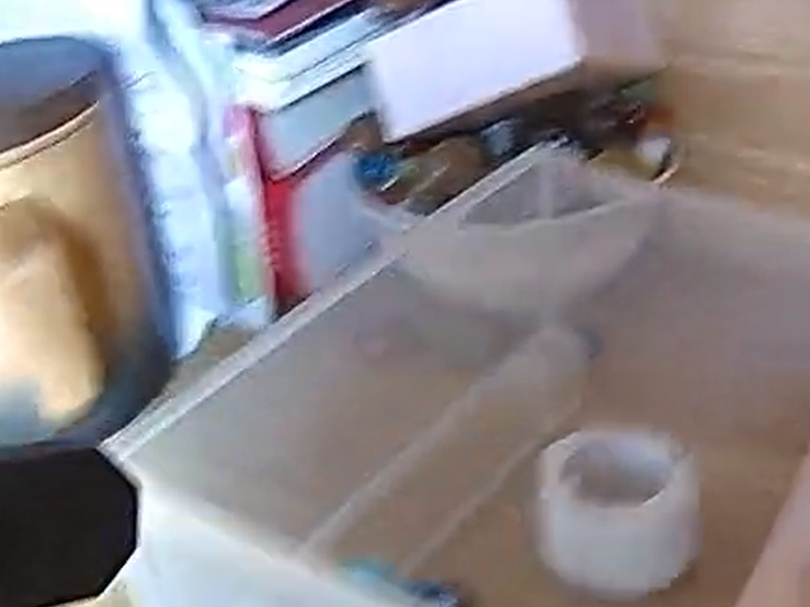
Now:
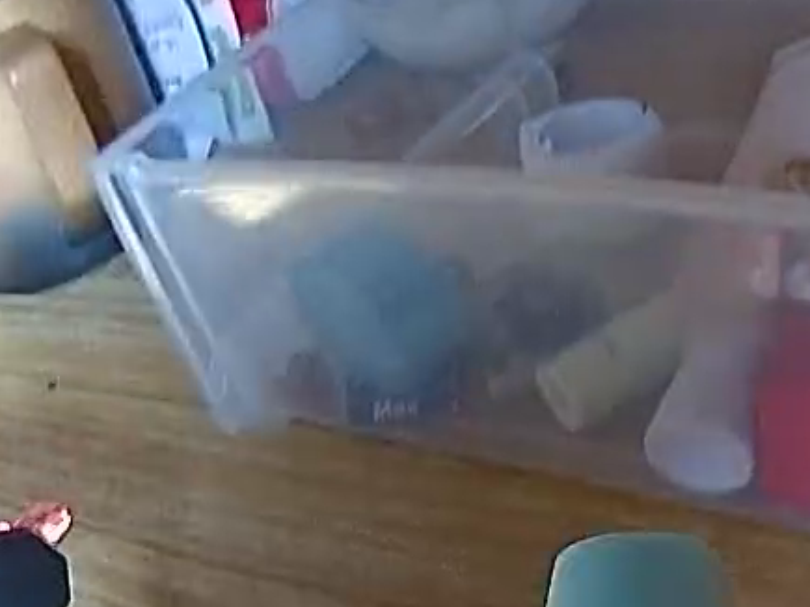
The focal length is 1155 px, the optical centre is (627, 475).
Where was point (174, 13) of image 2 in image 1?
[192, 187]
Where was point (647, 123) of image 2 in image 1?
[679, 478]
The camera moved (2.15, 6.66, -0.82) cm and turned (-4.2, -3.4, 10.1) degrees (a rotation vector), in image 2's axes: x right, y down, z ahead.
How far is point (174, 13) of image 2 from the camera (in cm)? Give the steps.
Same point in image 1: (192, 187)
Lens distortion: too large to triangulate
Depth by eye ≈ 35.8 cm
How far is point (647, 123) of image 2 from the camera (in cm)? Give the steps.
Same point in image 1: (679, 478)
Lens distortion: too large to triangulate
Depth by eye ≈ 28.5 cm
